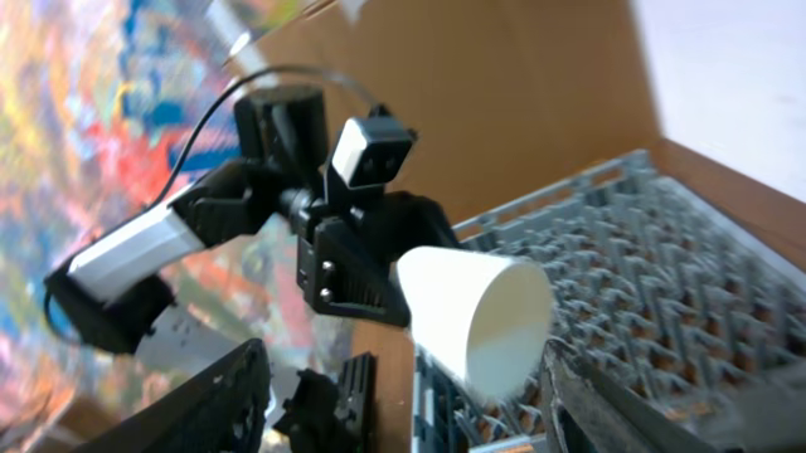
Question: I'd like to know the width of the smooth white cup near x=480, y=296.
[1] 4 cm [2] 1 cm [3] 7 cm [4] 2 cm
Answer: 3

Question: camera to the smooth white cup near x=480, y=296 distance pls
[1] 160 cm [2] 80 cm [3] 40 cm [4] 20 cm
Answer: 4

